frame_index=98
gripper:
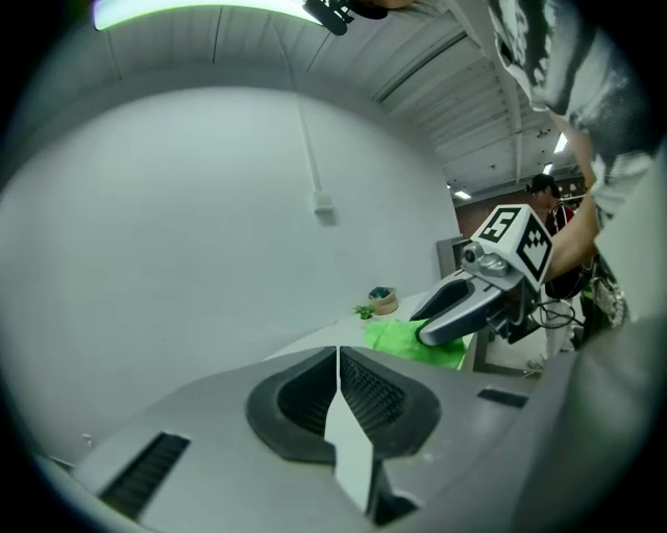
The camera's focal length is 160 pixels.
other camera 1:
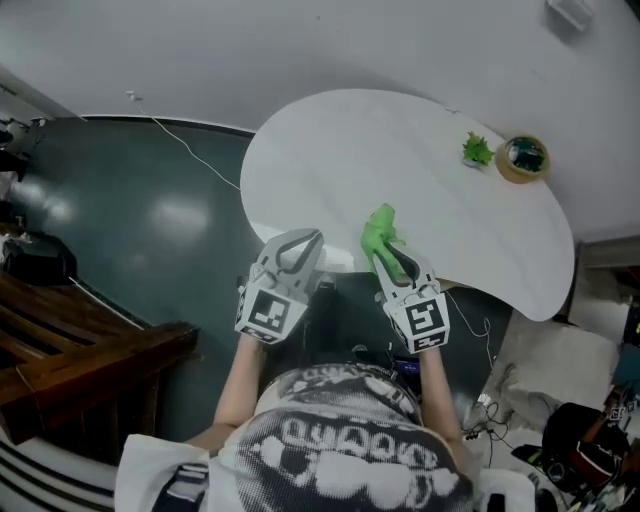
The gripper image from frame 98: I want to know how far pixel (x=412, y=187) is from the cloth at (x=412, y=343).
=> Approx. 139.9 cm
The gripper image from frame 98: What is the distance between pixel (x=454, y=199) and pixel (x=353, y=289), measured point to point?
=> Approx. 559.4 cm
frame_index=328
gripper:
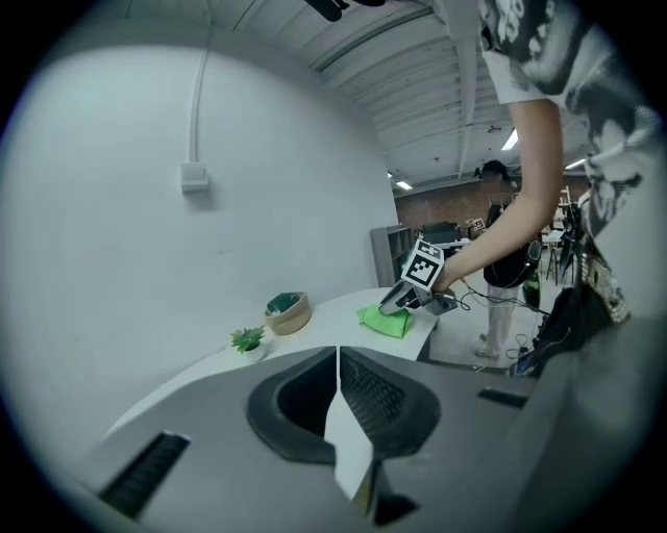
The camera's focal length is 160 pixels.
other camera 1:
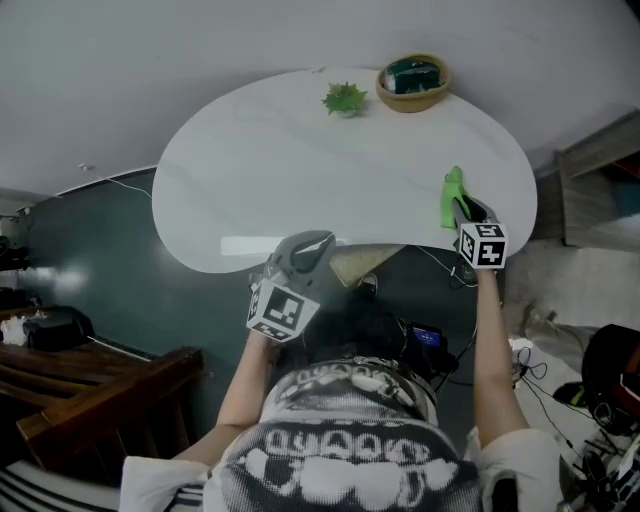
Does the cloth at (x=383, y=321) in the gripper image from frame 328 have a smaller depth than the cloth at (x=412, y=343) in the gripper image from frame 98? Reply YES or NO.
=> NO
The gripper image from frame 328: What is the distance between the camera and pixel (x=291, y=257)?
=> Approx. 68.3 cm
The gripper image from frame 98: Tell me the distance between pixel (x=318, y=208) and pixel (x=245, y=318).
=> Approx. 56.2 cm
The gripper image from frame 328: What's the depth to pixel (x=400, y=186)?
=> Approx. 454.4 cm
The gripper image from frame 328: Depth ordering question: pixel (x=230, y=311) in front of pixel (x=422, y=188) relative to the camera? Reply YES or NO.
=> YES
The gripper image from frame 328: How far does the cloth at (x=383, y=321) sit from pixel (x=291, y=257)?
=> Approx. 47.0 cm
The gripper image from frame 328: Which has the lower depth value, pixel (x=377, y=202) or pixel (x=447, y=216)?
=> Pixel (x=377, y=202)
